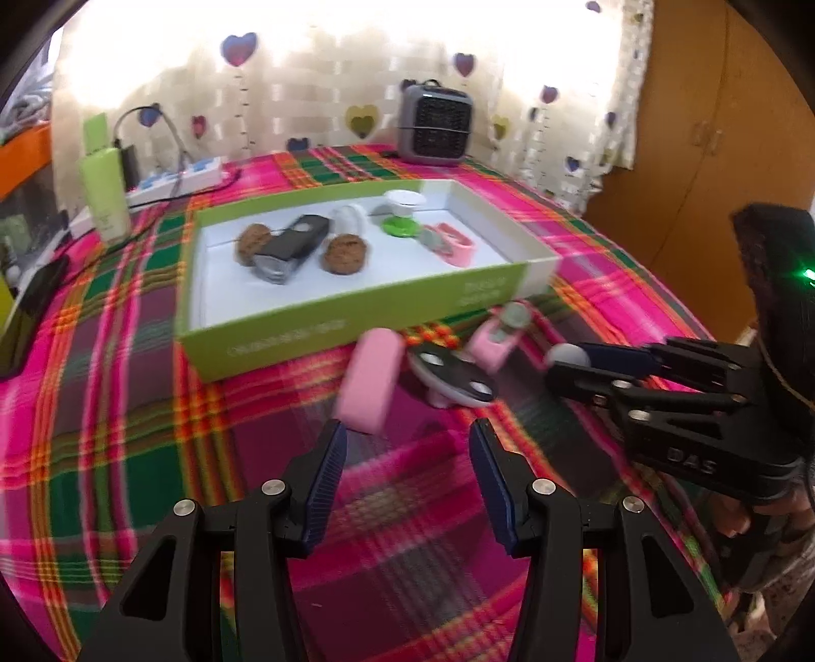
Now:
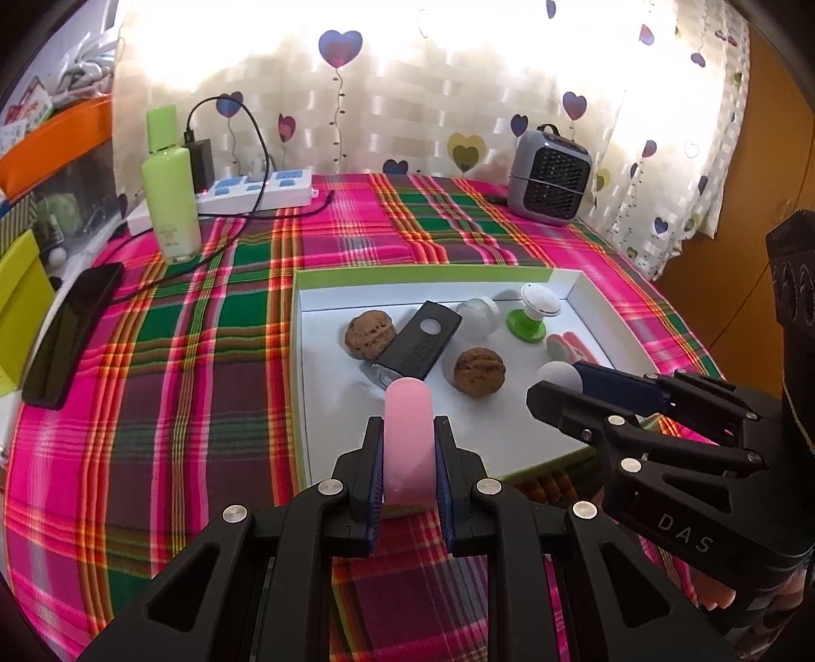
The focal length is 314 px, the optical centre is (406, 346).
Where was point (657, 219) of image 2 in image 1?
[568, 158]
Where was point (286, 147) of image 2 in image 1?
[200, 143]
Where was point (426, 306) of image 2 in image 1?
[302, 217]
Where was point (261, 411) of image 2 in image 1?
[171, 315]
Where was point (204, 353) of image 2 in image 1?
[132, 290]
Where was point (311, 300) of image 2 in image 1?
[212, 234]
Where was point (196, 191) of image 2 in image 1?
[126, 190]
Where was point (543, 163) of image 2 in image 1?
[423, 111]
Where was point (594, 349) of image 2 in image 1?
[474, 238]
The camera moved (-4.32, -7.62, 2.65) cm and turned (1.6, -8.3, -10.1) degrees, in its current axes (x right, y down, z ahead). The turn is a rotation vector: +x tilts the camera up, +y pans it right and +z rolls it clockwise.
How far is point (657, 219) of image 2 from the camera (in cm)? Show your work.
Same point in image 1: (568, 158)
Lens distortion: too large to triangulate
Estimated depth ≈ 62.1 cm
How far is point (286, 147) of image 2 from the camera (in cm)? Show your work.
Same point in image 1: (200, 143)
Lens distortion: too large to triangulate
Estimated depth ≈ 38.5 cm
